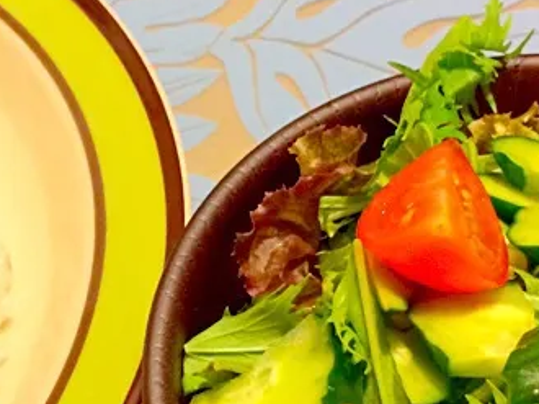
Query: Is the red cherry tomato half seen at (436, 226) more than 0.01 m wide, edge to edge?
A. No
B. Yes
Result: B. Yes
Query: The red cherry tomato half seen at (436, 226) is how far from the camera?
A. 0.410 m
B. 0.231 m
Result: B. 0.231 m
